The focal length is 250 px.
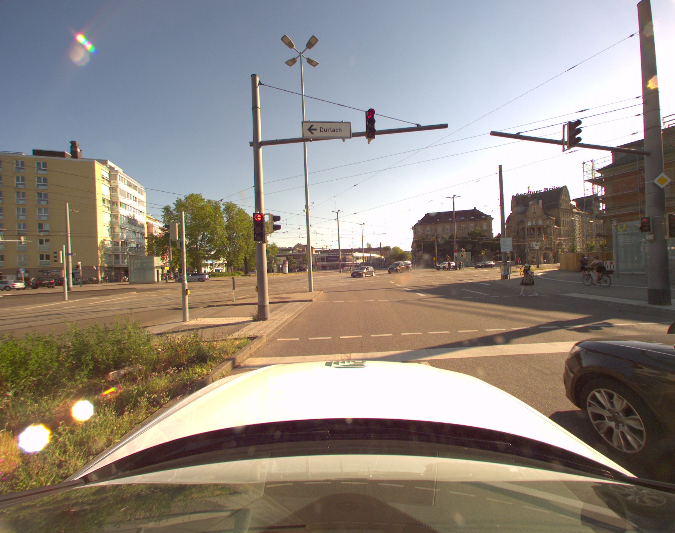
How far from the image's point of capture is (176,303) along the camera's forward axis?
42.7ft

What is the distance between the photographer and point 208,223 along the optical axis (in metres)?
55.4

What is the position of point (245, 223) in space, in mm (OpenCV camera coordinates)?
(-26981, -11398, 70354)

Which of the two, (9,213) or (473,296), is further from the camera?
(9,213)

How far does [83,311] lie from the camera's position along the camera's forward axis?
10.9 meters

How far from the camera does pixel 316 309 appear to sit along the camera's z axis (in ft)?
31.0

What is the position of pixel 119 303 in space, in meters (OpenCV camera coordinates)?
(-12.38, 2.10, 14.02)

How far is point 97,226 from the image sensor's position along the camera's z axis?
47.4 meters

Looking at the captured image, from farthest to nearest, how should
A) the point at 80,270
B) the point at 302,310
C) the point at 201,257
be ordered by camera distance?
the point at 201,257
the point at 80,270
the point at 302,310

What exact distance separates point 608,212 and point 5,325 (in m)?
45.1

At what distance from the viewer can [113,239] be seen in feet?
169

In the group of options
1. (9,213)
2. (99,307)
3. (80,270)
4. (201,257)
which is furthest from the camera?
(201,257)

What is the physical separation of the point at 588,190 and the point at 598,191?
0.95 meters

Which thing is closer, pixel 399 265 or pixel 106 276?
pixel 399 265

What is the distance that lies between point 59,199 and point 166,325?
199 feet

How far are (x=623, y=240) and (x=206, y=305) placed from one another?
100ft

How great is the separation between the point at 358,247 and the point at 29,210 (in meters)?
60.1

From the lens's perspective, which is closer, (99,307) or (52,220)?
(99,307)

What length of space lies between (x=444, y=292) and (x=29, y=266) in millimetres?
67452

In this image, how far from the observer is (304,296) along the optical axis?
41.7 ft

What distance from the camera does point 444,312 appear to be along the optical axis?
8.28 m

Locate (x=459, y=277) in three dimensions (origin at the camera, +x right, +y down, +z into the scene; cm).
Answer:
(1276, 130, 2744)

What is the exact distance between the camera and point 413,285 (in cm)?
1950
